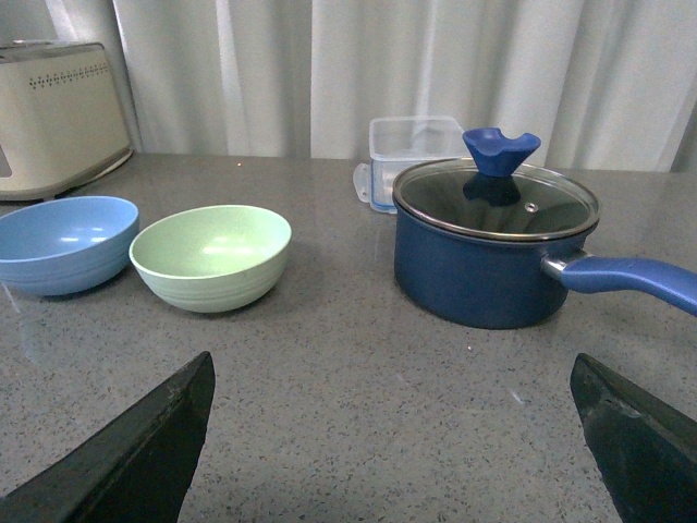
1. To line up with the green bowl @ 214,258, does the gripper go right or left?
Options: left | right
left
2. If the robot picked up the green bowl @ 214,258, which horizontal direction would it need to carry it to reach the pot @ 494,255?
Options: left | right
right
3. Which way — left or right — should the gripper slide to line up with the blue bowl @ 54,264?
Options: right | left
left
